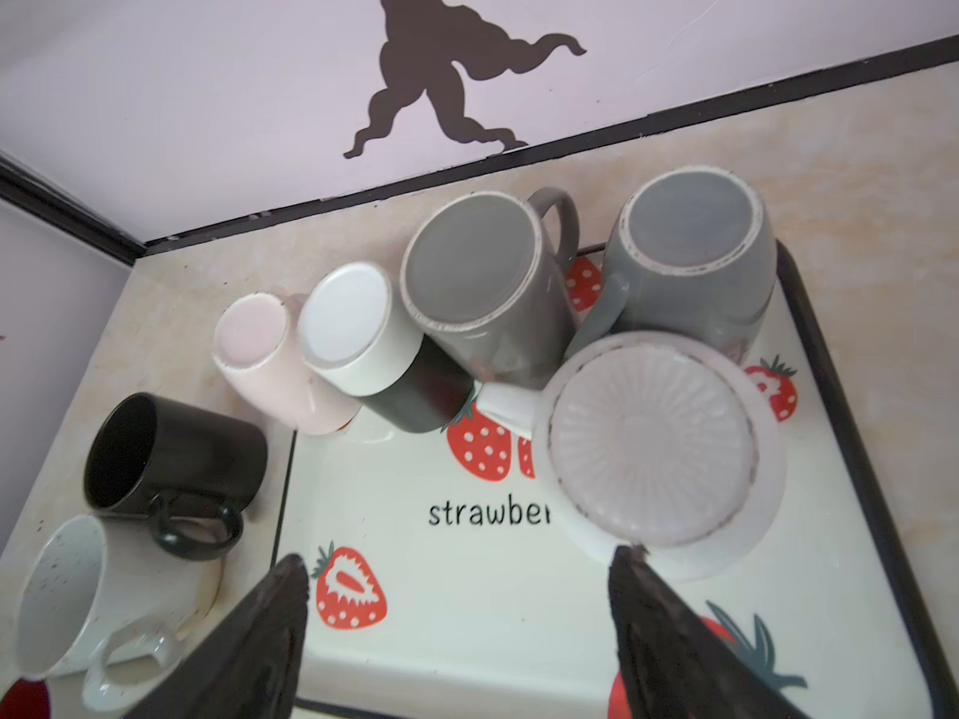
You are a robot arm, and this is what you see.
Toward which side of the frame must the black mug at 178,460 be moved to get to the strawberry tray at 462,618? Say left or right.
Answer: right
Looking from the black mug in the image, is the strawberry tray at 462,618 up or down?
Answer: down
